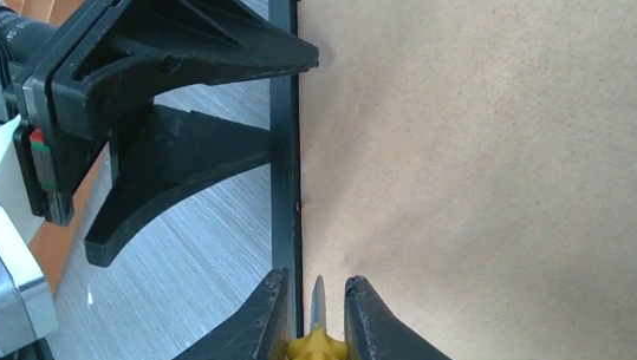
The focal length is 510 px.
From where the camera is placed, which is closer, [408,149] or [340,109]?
[408,149]

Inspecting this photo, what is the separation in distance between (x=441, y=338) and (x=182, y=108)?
0.269m

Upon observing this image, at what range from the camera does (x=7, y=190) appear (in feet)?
0.622

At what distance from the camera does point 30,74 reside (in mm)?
177

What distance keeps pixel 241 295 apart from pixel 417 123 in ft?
0.541

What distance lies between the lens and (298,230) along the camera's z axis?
0.868 feet

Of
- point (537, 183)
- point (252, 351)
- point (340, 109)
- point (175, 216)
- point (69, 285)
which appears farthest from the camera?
point (69, 285)

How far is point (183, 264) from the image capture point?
36.9 centimetres

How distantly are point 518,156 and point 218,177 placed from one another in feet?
0.492

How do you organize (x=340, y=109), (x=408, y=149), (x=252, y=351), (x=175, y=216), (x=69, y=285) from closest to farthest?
(x=252, y=351), (x=408, y=149), (x=340, y=109), (x=175, y=216), (x=69, y=285)

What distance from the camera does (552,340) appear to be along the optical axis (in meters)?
0.173

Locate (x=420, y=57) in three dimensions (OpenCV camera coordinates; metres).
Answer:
(0.044, -0.053, 0.226)

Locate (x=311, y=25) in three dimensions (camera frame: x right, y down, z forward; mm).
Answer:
(-4, -81, 278)

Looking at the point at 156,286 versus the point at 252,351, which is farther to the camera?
the point at 156,286

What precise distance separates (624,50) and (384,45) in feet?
0.336

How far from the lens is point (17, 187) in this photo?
0.195m

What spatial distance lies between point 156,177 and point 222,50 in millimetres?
73

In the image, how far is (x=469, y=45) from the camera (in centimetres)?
20.9

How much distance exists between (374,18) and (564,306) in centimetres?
15.3

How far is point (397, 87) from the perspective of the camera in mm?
232

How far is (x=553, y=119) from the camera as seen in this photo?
0.182 meters

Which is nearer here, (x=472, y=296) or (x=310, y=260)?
(x=472, y=296)

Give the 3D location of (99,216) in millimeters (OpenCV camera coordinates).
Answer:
(-100, 17, 236)
